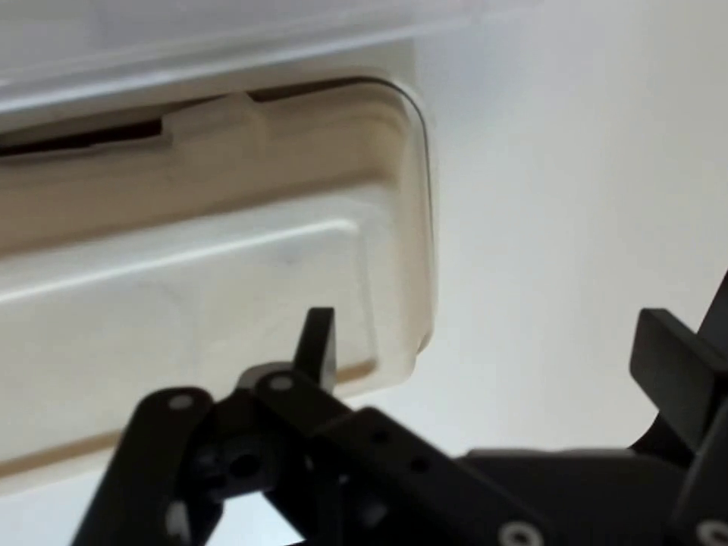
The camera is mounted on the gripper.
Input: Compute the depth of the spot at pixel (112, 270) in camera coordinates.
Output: The depth is 16.9 centimetres.
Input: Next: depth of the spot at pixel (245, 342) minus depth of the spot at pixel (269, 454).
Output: The spot at pixel (245, 342) is 8.6 centimetres farther back.
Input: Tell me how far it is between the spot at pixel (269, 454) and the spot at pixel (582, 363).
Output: Roughly 35.5 centimetres in a straight line.
